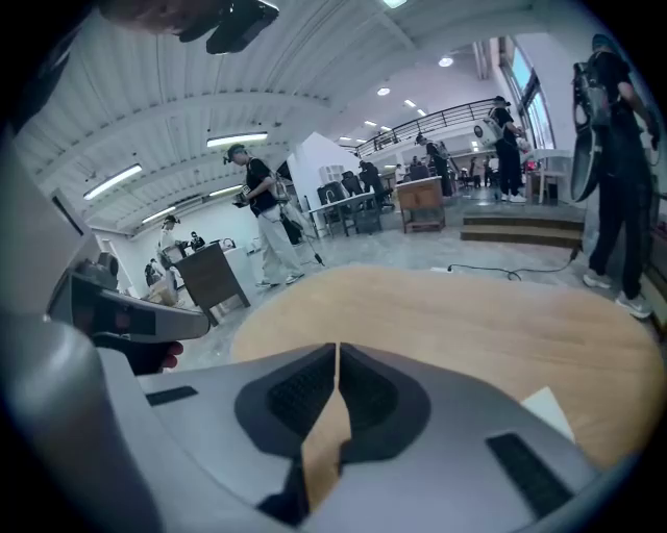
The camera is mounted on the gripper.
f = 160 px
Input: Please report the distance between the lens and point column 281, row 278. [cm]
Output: 190.4 centimetres
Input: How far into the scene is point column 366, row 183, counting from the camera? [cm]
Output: 324.8 centimetres
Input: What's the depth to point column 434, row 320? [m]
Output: 0.254 metres
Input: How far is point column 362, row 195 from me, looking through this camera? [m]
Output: 2.683 metres
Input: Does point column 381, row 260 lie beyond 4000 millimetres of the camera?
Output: no
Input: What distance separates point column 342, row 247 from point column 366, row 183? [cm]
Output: 174.8 centimetres
